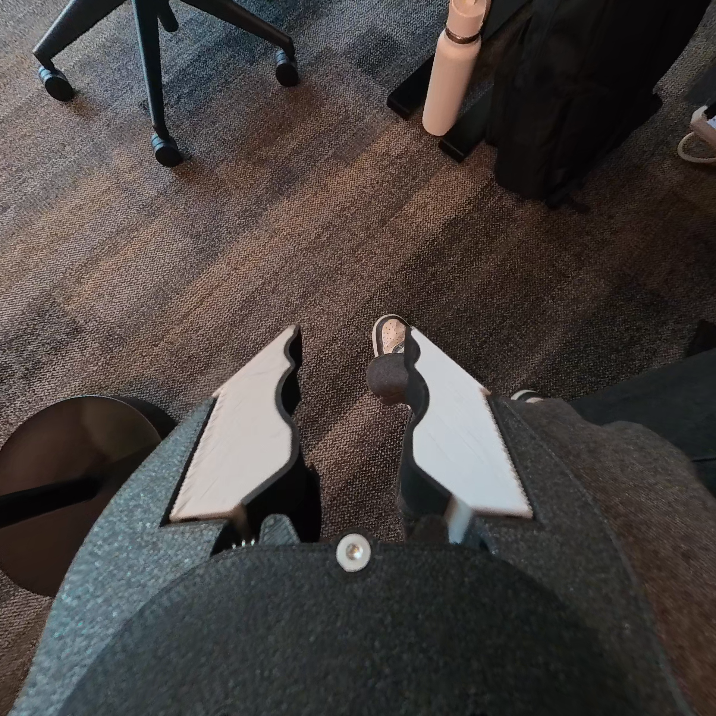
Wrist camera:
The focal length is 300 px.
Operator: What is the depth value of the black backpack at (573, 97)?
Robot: 56 cm
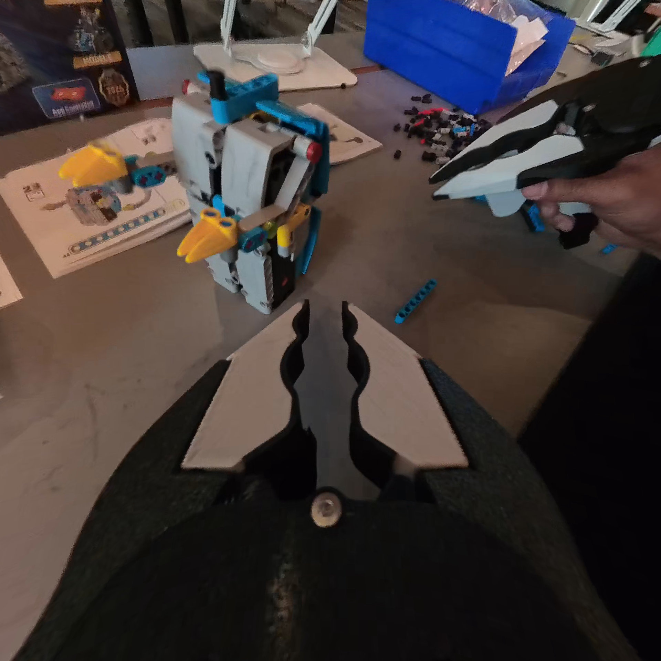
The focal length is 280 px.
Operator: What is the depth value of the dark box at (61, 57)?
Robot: 26 cm
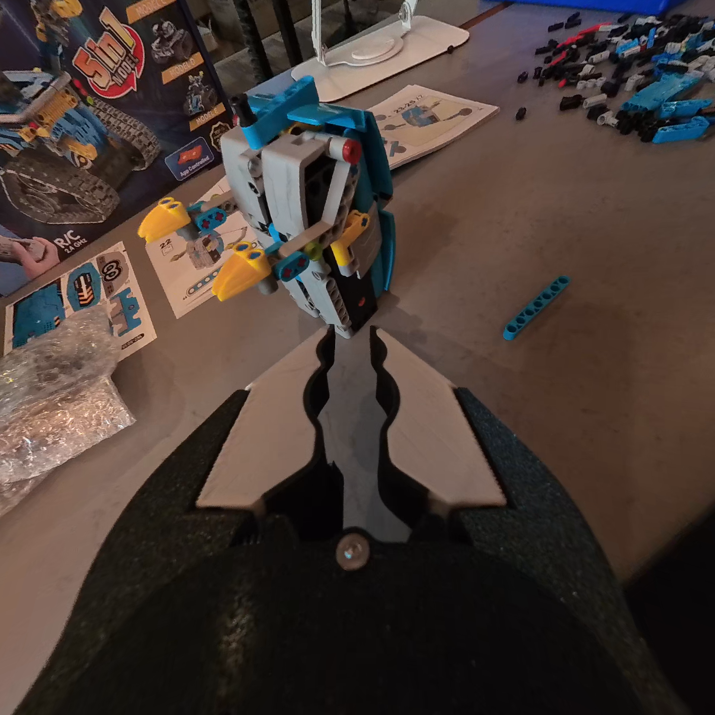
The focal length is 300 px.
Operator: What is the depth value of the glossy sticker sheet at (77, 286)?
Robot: 30 cm
